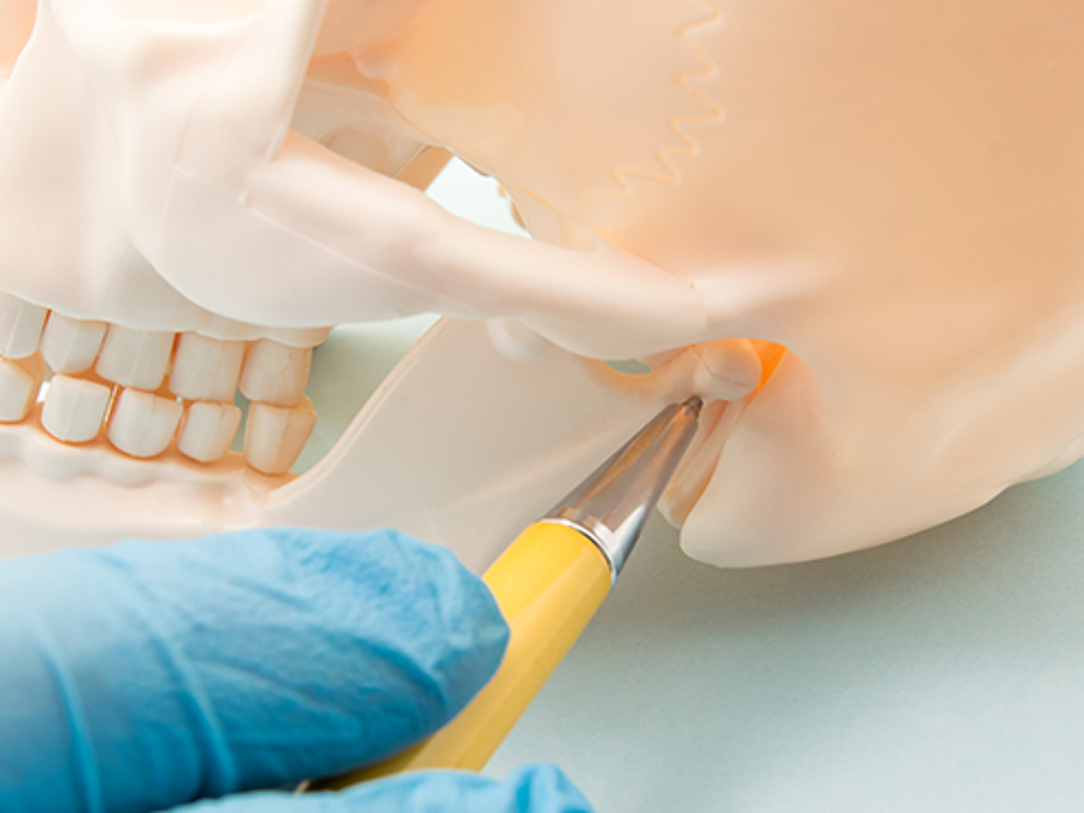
How far away does the yellow pen near 552,592 sit from the point where this was shot?
[a] 0.23m [b] 0.40m
a
